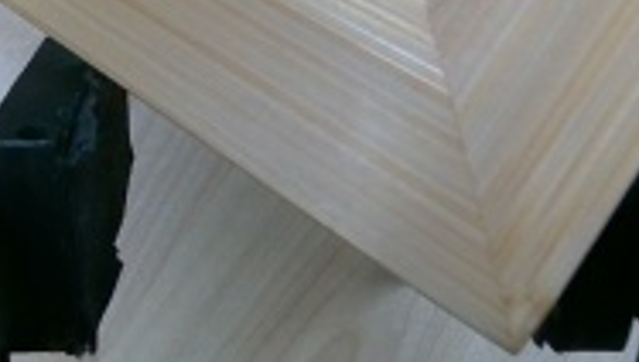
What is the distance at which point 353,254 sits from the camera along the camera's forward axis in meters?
0.186

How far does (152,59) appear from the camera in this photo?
77 mm

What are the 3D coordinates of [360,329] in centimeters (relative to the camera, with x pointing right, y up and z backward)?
(0.9, -3.5, -18.6)

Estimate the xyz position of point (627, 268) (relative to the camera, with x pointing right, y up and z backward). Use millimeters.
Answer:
(34, -9, -89)

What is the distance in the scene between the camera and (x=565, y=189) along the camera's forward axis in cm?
7.2

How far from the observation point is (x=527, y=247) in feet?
0.237

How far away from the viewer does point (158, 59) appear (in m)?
0.077

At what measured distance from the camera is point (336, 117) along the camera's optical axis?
0.075 m

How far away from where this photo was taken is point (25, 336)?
0.084 metres

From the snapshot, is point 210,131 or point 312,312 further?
point 312,312

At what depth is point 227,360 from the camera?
0.608 feet

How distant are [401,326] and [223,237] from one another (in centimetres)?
4.8

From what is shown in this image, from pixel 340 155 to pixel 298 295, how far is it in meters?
0.116

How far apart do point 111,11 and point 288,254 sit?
0.378 ft

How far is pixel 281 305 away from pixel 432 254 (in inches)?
4.61

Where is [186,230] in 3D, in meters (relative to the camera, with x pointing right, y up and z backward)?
(-0.034, -0.012, -0.187)

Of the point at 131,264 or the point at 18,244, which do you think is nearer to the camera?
the point at 18,244

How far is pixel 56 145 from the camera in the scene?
0.077 meters

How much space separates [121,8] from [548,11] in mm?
44

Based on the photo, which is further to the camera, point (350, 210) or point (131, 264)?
point (131, 264)

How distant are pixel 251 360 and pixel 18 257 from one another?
0.366ft
